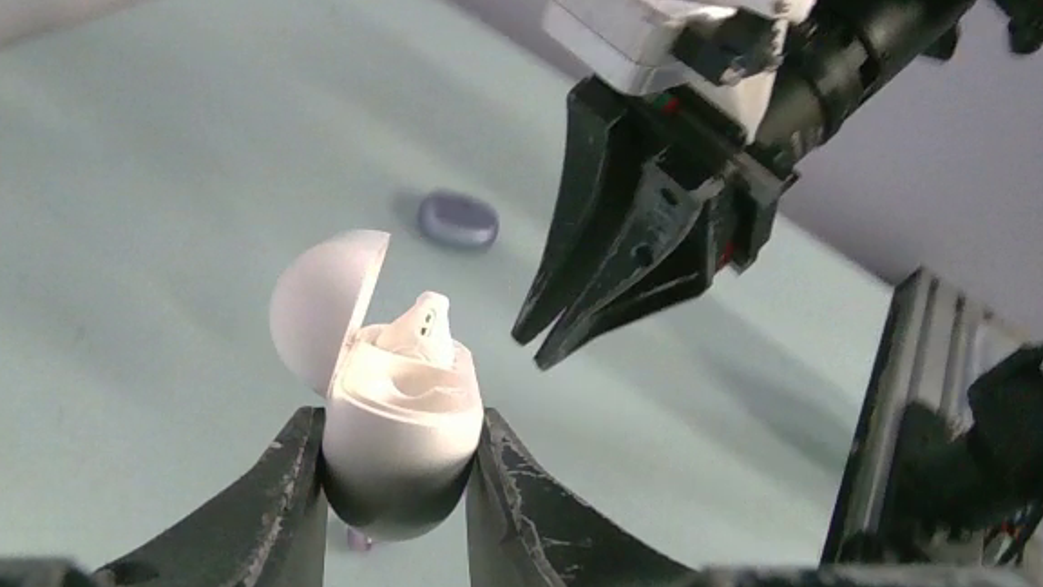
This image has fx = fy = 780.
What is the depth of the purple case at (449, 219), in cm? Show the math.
Actual size ≈ 6.7 cm
Endpoints: (415, 211), (499, 232)
Size in the image = √((499 − 415)² + (232 − 211)²) = 87 px
Depth = focal length × actual size / size in the image = 780 × 6.7 / 87 = 60.1 cm
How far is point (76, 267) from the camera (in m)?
0.492
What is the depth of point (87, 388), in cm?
44.2
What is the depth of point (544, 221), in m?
0.665
